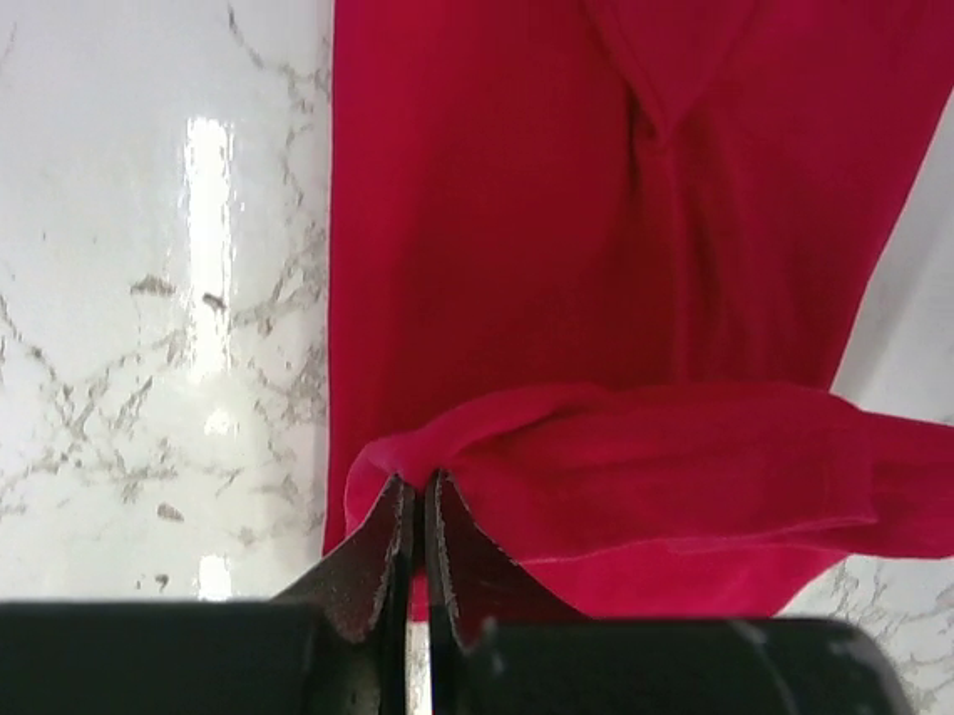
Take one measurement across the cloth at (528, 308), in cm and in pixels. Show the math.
Real size ≈ 18.9 cm
Endpoints: (330, 308), (856, 308)
Apparent size = 856 − 330 = 526 px
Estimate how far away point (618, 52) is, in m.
0.187
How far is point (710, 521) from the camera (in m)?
0.160
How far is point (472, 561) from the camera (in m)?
0.091
